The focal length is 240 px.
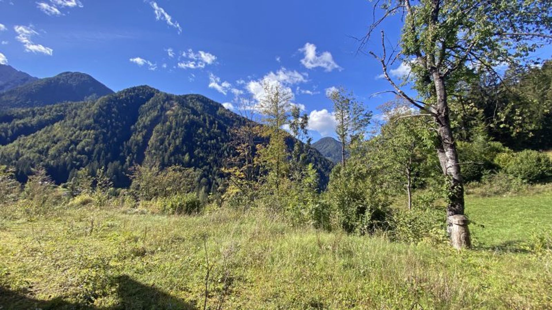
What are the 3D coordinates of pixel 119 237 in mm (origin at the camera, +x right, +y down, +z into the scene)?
(-3576, 1885, 5539)

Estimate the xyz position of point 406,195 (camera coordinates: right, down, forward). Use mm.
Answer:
(9878, 3067, 18375)

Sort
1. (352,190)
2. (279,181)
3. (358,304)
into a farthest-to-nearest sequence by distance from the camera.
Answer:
1. (279,181)
2. (352,190)
3. (358,304)

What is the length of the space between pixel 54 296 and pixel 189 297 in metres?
1.64

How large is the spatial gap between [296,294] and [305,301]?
18 centimetres

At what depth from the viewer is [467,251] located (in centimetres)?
438

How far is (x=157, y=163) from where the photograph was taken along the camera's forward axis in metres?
25.5

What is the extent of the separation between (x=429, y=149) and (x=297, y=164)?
12.7m

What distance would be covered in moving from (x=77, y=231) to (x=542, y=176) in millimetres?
34067

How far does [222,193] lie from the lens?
1911 centimetres

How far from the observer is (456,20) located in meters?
5.94

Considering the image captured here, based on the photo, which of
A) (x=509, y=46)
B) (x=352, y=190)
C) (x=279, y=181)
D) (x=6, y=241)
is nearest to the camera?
(x=6, y=241)

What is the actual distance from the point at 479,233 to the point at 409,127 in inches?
284

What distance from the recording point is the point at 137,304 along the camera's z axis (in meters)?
2.92

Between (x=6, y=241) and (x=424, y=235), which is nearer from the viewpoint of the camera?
(x=6, y=241)

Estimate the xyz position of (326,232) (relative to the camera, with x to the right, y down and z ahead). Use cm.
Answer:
(136, 211, 653)

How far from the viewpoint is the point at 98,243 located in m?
5.10

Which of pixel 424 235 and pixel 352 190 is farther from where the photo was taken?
pixel 352 190

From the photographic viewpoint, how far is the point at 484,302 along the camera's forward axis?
2875 millimetres

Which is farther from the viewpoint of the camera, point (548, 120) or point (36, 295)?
point (548, 120)

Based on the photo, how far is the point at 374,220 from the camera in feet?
26.8

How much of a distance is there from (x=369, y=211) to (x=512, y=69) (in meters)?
5.60

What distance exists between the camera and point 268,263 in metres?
4.15
